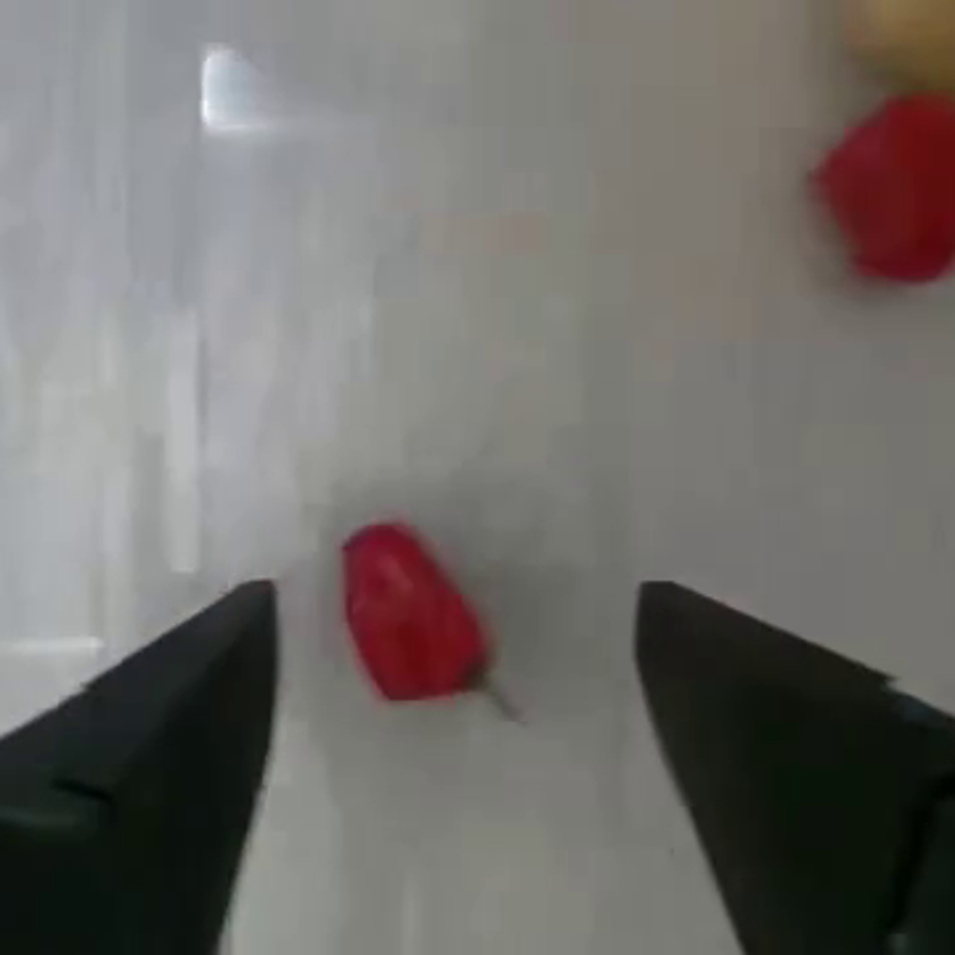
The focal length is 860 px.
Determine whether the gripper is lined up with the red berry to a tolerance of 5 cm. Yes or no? Yes
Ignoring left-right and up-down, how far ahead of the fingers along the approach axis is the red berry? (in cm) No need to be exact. 5 cm
